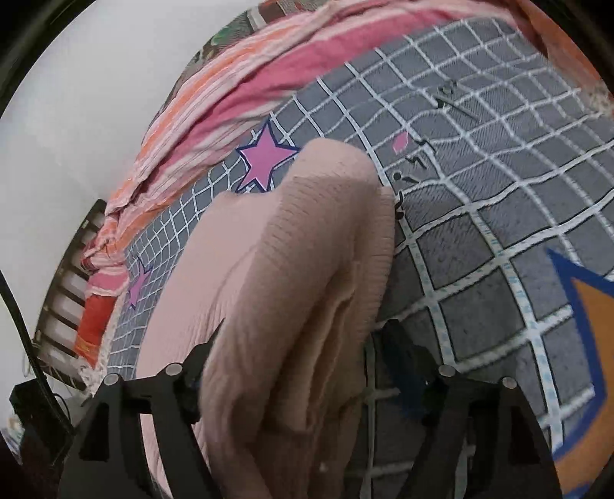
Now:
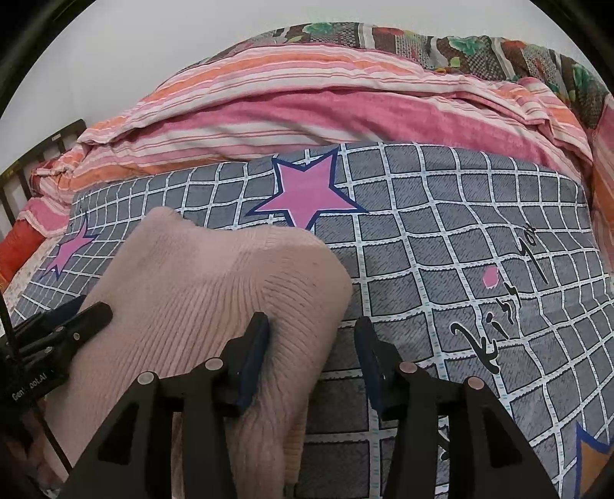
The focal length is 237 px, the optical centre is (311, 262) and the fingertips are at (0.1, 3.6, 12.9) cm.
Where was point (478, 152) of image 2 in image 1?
[372, 50]
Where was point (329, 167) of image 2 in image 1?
[269, 133]
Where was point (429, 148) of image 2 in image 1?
[327, 75]
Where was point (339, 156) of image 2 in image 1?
[272, 122]
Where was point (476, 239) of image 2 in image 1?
[384, 119]
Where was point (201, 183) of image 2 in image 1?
[202, 191]
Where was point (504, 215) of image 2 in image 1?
[417, 85]
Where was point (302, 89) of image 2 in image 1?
[225, 94]
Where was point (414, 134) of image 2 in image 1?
[315, 72]
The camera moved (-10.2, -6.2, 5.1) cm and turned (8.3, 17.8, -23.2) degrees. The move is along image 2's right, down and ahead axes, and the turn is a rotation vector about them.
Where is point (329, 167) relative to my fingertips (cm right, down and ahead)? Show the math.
Match in image 1: (269, 133)
Lens distortion: large, but it mostly cancels out here
With the camera's turn undone = (269, 133) rotated by (-8.3, -17.8, 23.2) degrees = (245, 146)
Parallax in x = 245 - 329 = -84 px
Pixels from centre = 245 - 311 = -66 px
Depth = (focal length * move right - pixels from centre * move ahead) / parallax = (237 * (-10.2) - (-66) * 5.1) / (-84) = (-2417.4 - (-336.6)) / (-84) = -2080.8 / (-84) = 24.8 cm
Right of the camera ≈ 2.0 cm
Down from the camera ≈ -10.5 cm
Offset = (right, down, depth) - fingertips = (2.0, -10.5, 24.8) - (0.1, 3.6, 12.9) = (1.9, -14.1, 11.9) cm
Between the fingers? no
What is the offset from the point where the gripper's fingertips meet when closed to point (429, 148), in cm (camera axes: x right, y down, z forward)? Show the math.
Match in image 1: (327, 75)
Lens distortion: large, but it mostly cancels out here
With the camera's turn undone = (327, 75) rotated by (-8.3, -17.8, 23.2) degrees = (316, 132)
Parallax in x = 316 - 429 = -113 px
Pixels from centre = 316 - 311 = 5 px
Depth = (focal length * move right - pixels from centre * move ahead) / parallax = (237 * (-10.2) - 5 * 5.1) / (-113) = (-2417.4 - 25.5) / (-113) = -2442.9 / (-113) = 21.6 cm
Right of the camera ≈ 12.9 cm
Down from the camera ≈ -12.4 cm
Offset = (right, down, depth) - fingertips = (12.9, -12.4, 21.6) - (0.1, 3.6, 12.9) = (12.8, -16.0, 8.7) cm
Between the fingers? no
